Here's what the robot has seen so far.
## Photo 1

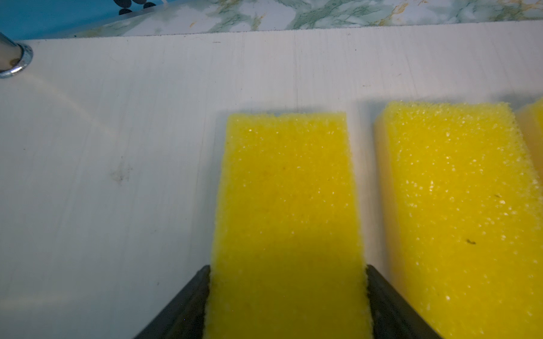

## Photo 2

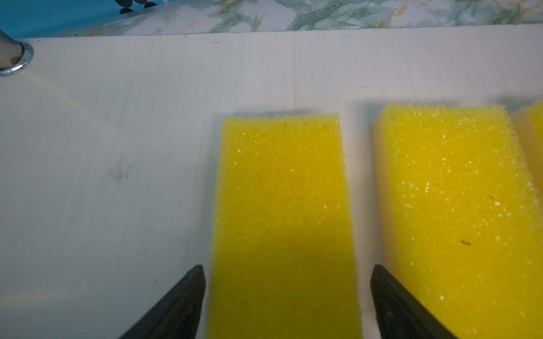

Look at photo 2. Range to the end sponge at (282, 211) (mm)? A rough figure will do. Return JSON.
{"answer_mm": 96}
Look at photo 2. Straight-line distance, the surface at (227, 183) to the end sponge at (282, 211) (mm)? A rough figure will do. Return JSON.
{"answer_mm": 30}
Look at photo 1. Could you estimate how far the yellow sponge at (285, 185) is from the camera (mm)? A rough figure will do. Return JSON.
{"answer_mm": 99}
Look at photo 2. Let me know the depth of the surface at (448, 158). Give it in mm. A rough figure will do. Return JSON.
{"answer_mm": 98}
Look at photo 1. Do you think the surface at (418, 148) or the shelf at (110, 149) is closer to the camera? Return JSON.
{"answer": "surface at (418, 148)"}
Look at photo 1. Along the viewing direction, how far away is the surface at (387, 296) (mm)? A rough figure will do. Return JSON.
{"answer_mm": 73}
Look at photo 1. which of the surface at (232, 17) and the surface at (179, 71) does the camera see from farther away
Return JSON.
{"answer": "surface at (232, 17)"}
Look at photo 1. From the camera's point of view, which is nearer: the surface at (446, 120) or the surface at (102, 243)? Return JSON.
{"answer": "surface at (446, 120)"}
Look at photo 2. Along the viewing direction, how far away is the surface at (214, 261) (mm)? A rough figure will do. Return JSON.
{"answer_mm": 91}
